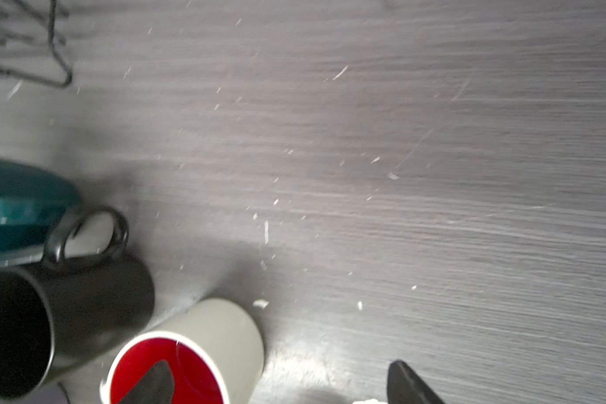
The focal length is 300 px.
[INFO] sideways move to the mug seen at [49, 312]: left 14.9 centimeters
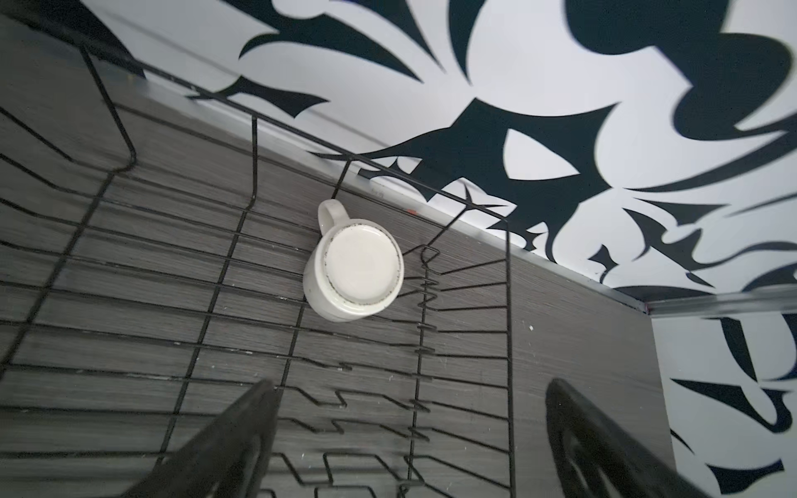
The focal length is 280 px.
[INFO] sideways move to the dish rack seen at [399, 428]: left 0.7 centimeters
